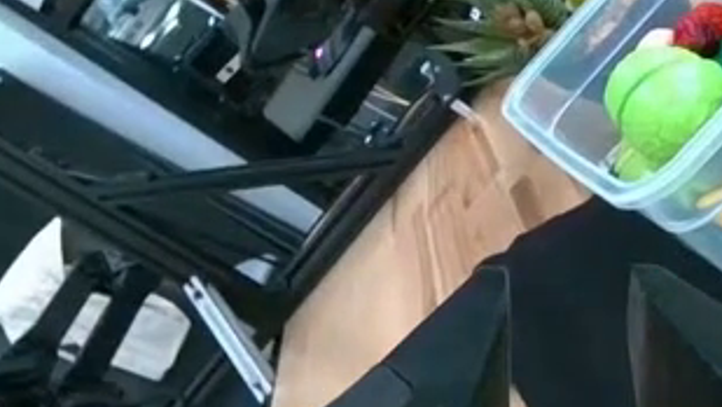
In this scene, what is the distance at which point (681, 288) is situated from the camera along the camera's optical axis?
9.1 centimetres

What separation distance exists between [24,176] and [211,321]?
0.22 metres

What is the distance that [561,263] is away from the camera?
0.39m

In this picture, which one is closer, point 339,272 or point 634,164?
point 634,164

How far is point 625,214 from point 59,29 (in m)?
3.74

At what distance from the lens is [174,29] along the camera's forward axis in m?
3.60

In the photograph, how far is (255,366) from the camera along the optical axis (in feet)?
2.54

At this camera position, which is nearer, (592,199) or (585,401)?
(585,401)

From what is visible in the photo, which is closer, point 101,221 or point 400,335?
point 400,335

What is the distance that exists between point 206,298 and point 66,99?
3.23 meters

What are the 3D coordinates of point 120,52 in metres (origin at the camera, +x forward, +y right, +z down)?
(3.661, -1.066, -0.690)

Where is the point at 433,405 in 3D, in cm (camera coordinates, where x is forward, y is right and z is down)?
(6.7, 0.7, 1.8)

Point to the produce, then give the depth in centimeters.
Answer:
(678, 97), 27.2 centimeters

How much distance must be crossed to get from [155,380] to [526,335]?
1.78 metres

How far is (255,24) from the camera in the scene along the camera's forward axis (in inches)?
22.57

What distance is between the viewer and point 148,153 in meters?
3.83

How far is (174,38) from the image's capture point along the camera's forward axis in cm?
361.8

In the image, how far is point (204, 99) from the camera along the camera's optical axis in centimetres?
376.5
